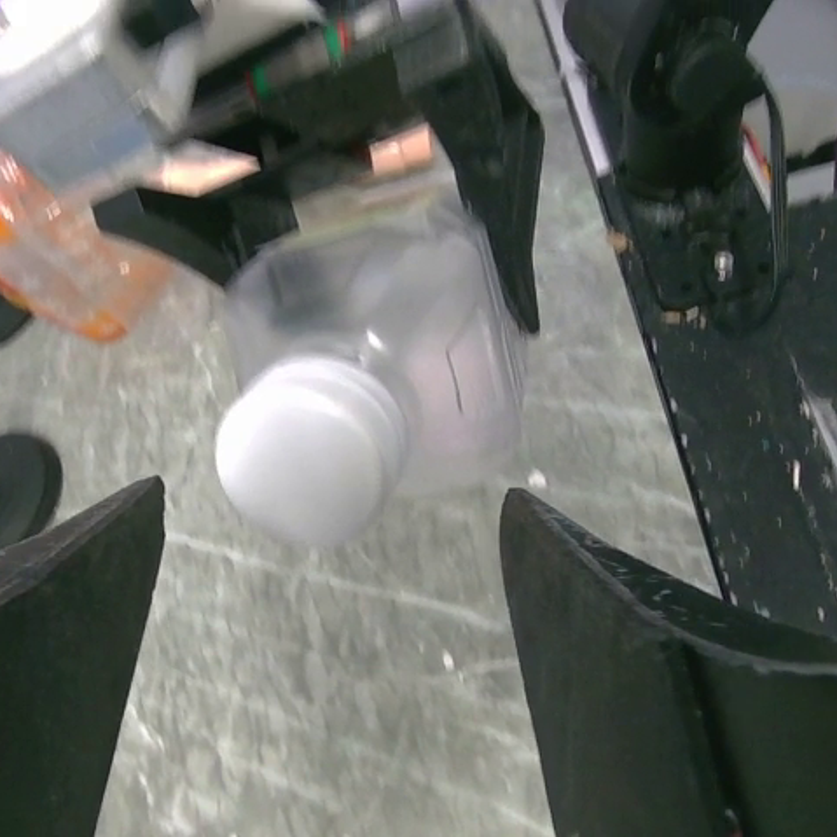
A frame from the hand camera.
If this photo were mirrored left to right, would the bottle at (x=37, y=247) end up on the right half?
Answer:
yes
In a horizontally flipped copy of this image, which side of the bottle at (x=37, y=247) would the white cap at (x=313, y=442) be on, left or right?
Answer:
left
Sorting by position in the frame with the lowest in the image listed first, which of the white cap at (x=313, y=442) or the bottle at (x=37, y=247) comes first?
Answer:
the white cap
